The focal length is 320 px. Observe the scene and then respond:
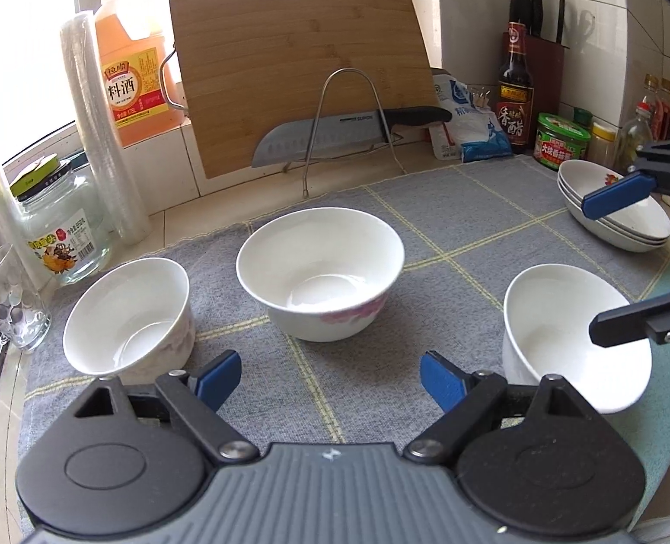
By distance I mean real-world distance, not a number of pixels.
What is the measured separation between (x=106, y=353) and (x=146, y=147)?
0.281 meters

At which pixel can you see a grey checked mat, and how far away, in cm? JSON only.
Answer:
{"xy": [486, 222], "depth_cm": 32.3}

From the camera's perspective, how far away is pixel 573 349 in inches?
7.37

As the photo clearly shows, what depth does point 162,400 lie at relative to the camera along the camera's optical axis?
0.274ft

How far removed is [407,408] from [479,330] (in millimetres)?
83

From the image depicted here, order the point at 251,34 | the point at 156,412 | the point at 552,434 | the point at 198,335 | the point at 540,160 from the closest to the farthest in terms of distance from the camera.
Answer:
the point at 552,434, the point at 156,412, the point at 198,335, the point at 251,34, the point at 540,160

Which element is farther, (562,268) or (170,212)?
(170,212)

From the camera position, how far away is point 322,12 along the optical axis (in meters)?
0.320

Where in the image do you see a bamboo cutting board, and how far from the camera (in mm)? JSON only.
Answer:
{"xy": [301, 75], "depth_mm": 338}

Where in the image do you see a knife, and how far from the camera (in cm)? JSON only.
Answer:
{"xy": [335, 133], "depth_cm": 37.3}

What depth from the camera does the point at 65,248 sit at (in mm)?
265

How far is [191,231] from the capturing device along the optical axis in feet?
1.164

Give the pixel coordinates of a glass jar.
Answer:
(61, 230)

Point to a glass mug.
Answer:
(13, 308)

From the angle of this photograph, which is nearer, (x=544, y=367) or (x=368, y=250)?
(x=544, y=367)

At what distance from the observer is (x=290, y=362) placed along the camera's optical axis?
210mm

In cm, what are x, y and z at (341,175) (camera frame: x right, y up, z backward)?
(0.9, 13.3, -43.1)

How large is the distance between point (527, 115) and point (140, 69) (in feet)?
1.955

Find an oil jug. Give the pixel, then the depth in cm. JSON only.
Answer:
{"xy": [132, 71], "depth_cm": 28.7}

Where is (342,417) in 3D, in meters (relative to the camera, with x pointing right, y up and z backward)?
(0.005, -0.086, -0.178)

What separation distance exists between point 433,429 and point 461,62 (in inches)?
24.33

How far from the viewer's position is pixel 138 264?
22.3 cm

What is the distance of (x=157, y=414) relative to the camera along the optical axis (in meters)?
0.085
